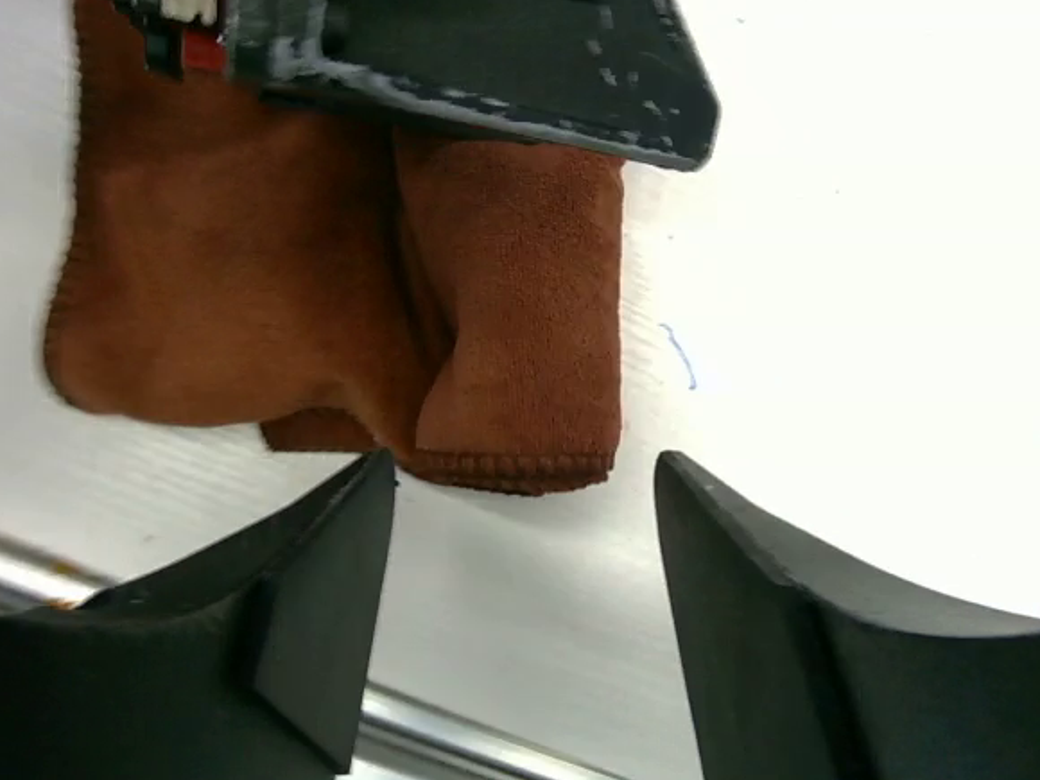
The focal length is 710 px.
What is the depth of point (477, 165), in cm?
17.7
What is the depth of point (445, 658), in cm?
22.4
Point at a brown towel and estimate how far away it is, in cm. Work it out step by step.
Pixel: (346, 284)
Edge pixels: (75, 194), (618, 305)
Apparent size = sqrt((618 - 75)**2 + (305 - 194)**2) = 554 px
Real size ~ 16.1 cm
Distance = focal length * real size / apparent size = 710 * 16.1 / 554 = 20.6 cm
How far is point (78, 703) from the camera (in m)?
0.051
